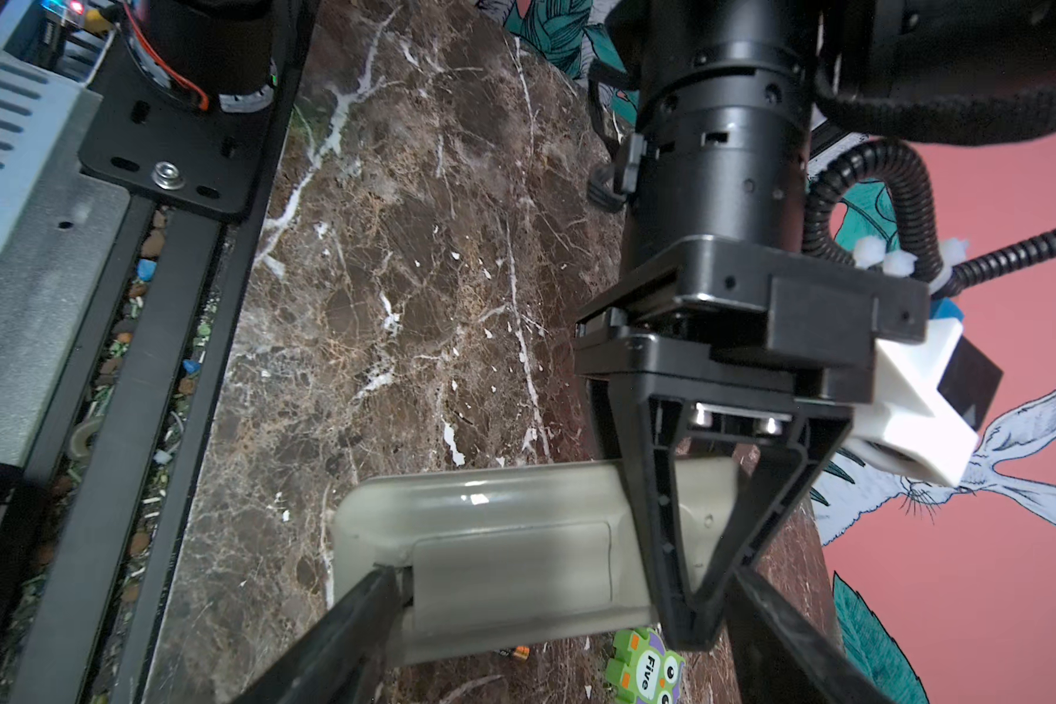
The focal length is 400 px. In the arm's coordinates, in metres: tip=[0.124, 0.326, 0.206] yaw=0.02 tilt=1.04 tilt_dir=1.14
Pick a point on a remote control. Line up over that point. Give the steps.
Remote control: pixel (518, 549)
Going straight down, the gripper lands at: (511, 587)
Gap right in the picture ≈ 0.000 m
Gap up in the picture ≈ 0.008 m
Picture right, in the arm's axes = (cos(yaw), sin(yaw)) = (cos(0.02), sin(0.02)) = (1.000, 0.020)
Picture up, in the arm's axes = (-sin(yaw), cos(yaw)) = (-0.020, 1.000)
Move = gap right × picture right + gap up × picture up = 0.000 × (1.000, 0.020) + 0.008 × (-0.020, 1.000) = (0.000, 0.008) m
New position = tip + move = (0.124, 0.326) + (0.000, 0.008) = (0.124, 0.334) m
Length of the move = √(0.000² + 0.008²) = 0.008 m
Lined up to begin with (within 0.02 m)? 0.008 < 0.02, so yes
